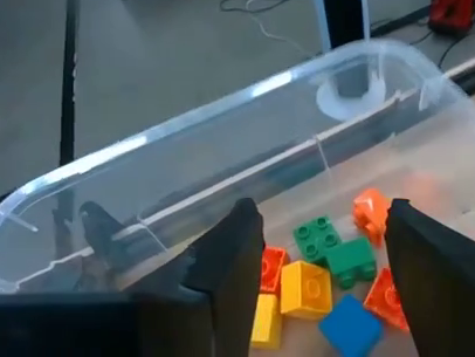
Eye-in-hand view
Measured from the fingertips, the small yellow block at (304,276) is 17.0cm away.
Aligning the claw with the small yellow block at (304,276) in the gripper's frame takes 0.1cm to the left and 11.9cm down.
